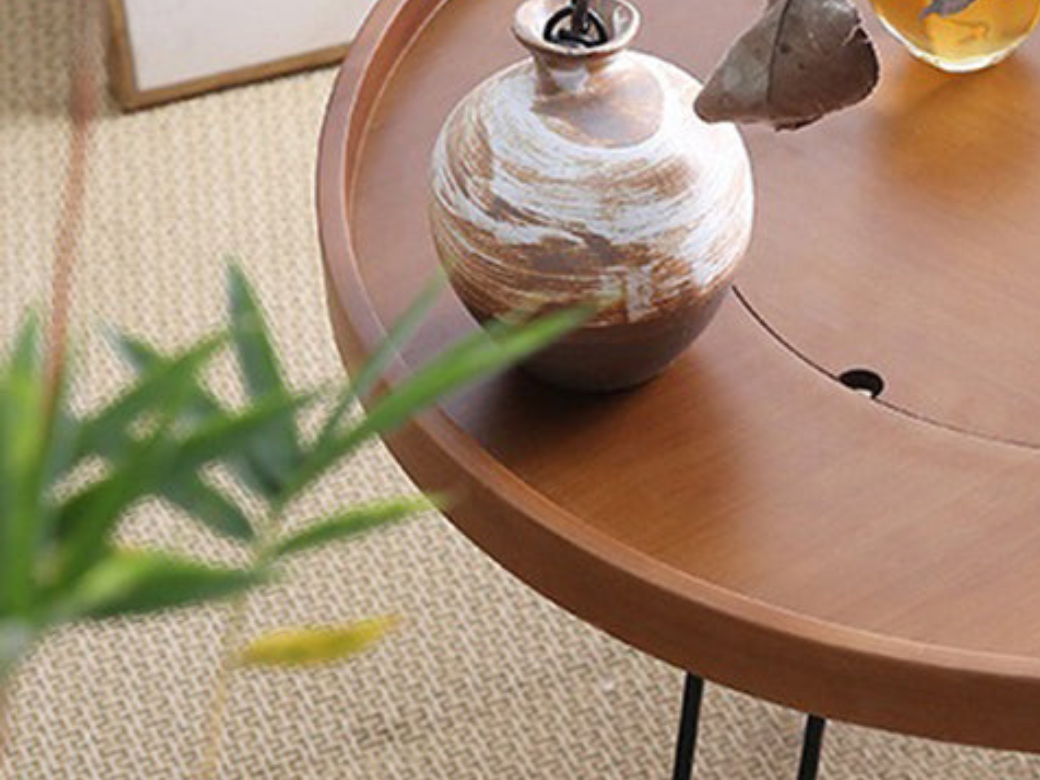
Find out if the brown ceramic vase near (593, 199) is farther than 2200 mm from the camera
no
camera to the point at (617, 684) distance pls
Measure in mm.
2046
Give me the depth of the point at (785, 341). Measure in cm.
162.8
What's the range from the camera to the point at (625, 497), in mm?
1556
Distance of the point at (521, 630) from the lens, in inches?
81.8
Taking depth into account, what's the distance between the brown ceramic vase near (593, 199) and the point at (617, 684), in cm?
59.5
